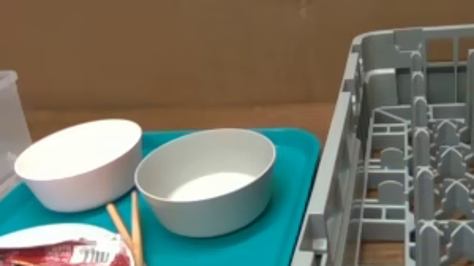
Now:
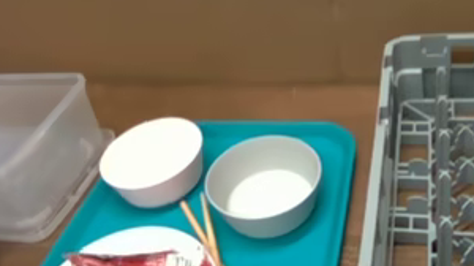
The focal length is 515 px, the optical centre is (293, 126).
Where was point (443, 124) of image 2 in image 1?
[420, 123]
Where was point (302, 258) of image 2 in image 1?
[247, 258]
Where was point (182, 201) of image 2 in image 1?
[109, 205]
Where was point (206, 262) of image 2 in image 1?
[122, 256]
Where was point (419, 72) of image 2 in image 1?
[392, 72]
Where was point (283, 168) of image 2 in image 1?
[232, 167]
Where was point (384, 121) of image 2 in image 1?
[350, 91]
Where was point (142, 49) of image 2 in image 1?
[94, 67]
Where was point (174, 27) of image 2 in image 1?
[129, 39]
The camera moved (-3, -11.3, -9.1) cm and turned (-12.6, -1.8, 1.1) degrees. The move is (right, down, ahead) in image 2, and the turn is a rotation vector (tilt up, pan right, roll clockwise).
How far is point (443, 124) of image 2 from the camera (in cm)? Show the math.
Same point in image 1: (420, 123)
Lens distortion: small
Without the rotation = (420, 123) rotated by (12.6, 1.8, -1.1) degrees = (440, 4)
Shift in y = 4 - 124 = -120 px
Pixels from centre = 4 - 126 = -122 px
Depth = (focal length × move down - pixels from centre × move ahead) / shift = (515 × (-11.3) - (-122) × (-9.1)) / (-120) = (-5819.5 - 1110.2) / (-120) = -6929.7 / (-120) = 57.7 cm
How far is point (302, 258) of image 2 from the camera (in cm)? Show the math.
Same point in image 1: (247, 258)
Lens distortion: small
Without the rotation = (247, 258) rotated by (12.6, 1.8, -1.1) degrees = (266, 142)
Shift in y = 142 - 258 = -116 px
Pixels from centre = 142 - 126 = 16 px
Depth = (focal length × move down - pixels from centre × move ahead) / shift = (515 × (-11.3) - 16 × (-9.1)) / (-116) = (-5819.5 - (-145.6)) / (-116) = -5673.9 / (-116) = 48.9 cm
